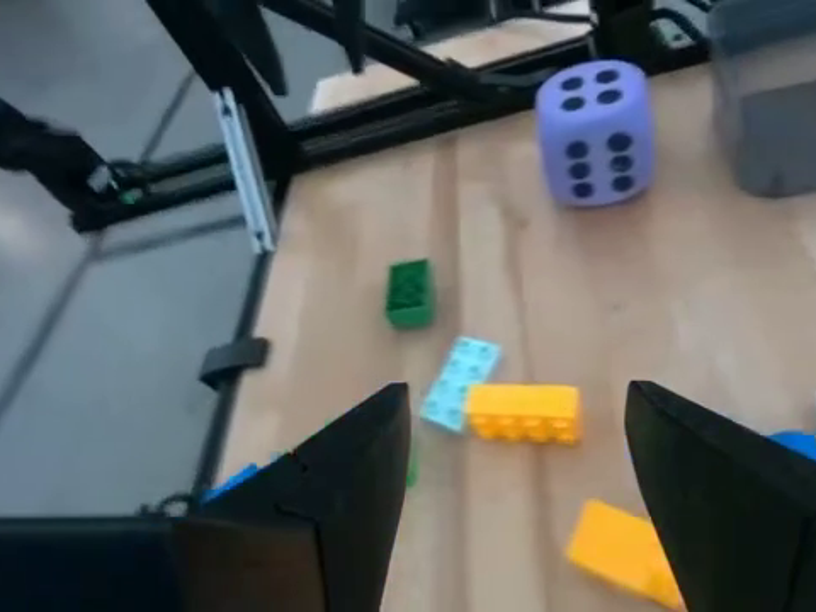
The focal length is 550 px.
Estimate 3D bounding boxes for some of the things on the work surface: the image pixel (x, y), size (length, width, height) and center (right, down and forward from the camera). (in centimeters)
- orange toy brick: [507, 412]; [6.4, 2.6, 3.2]; [7.0, 6.6, 32.0] cm
- green toy brick: [410, 300]; [4.8, 3.6, 2.2]; [0.4, -0.7, 41.8] cm

